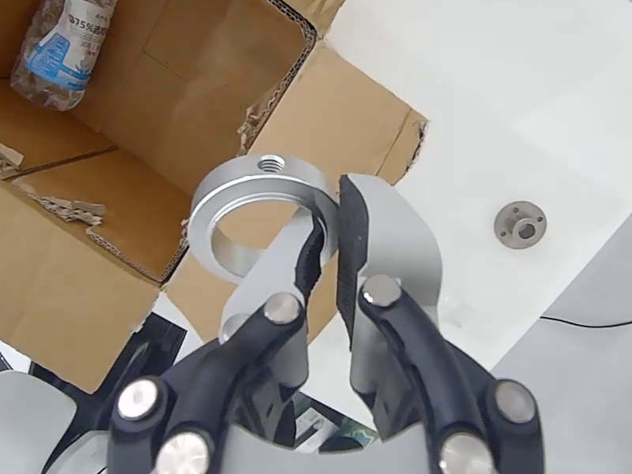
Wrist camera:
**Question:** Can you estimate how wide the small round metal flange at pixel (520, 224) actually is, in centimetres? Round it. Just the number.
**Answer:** 6

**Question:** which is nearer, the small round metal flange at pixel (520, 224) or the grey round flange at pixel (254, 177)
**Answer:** grey round flange

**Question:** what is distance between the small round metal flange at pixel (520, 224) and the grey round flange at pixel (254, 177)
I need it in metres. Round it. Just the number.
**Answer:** 0.37

